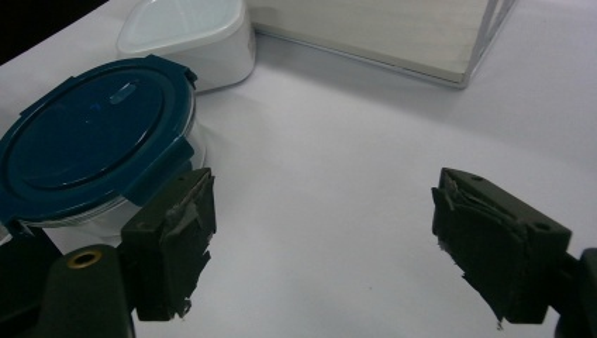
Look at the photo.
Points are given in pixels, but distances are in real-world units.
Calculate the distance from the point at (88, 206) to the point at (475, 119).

28 cm

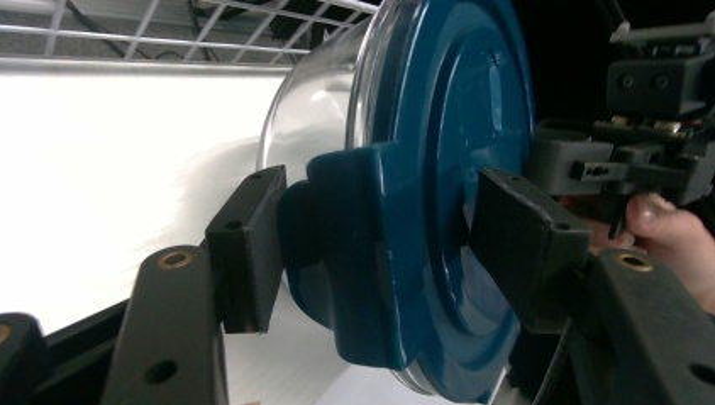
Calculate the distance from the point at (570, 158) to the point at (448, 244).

10 cm

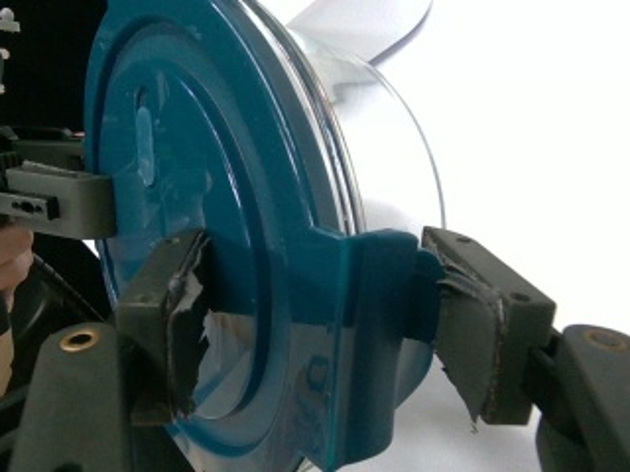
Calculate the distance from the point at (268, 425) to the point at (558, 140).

15 cm

